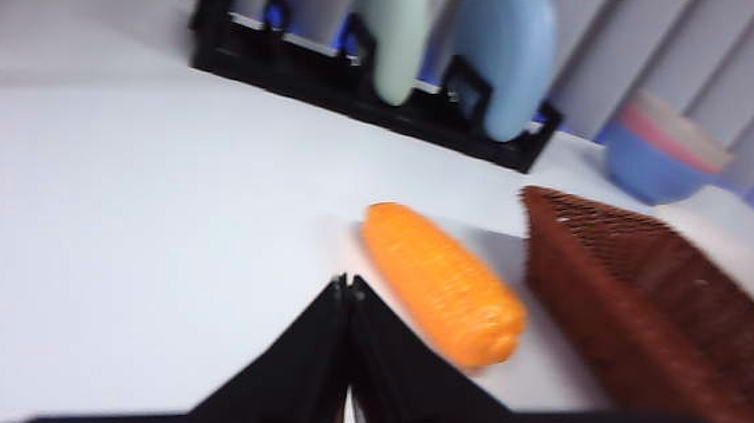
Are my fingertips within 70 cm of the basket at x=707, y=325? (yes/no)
yes
